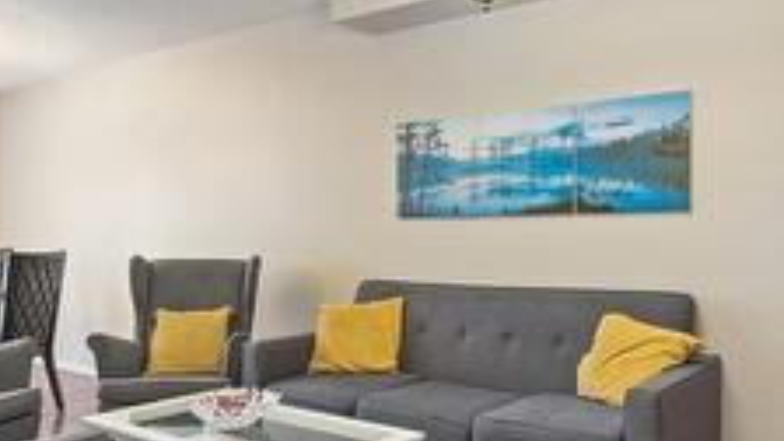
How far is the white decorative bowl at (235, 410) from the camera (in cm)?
244.1
